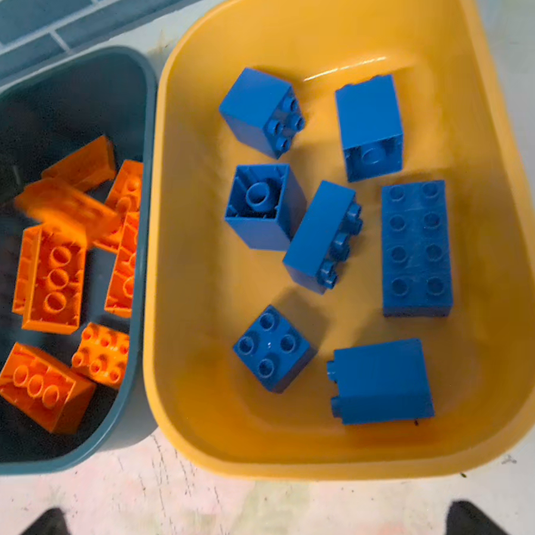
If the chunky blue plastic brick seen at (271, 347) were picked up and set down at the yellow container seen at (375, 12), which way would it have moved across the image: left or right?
right
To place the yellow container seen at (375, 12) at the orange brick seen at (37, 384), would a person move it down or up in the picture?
down
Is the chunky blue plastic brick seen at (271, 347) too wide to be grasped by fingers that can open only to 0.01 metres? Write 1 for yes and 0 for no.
1
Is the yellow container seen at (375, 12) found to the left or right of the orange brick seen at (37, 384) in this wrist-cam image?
right
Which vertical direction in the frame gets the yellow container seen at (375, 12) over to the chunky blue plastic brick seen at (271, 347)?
down
